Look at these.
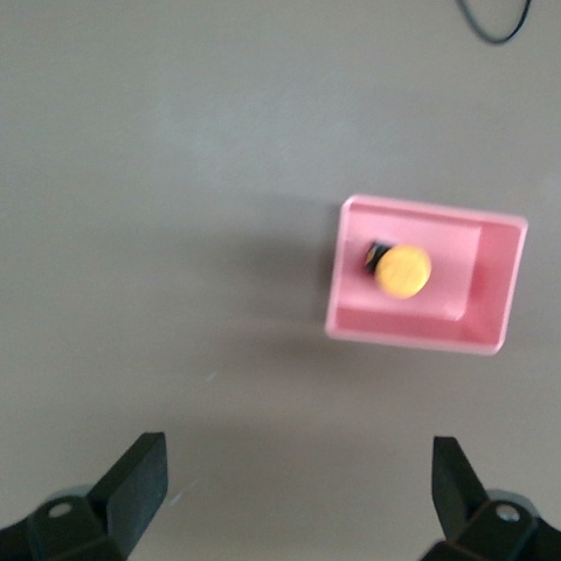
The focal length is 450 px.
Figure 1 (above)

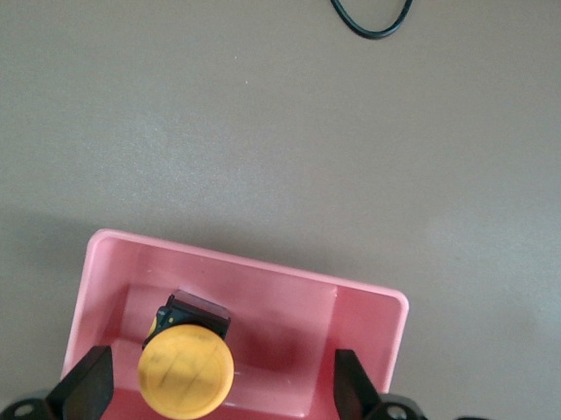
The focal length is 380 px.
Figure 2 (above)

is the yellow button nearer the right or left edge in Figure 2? Left
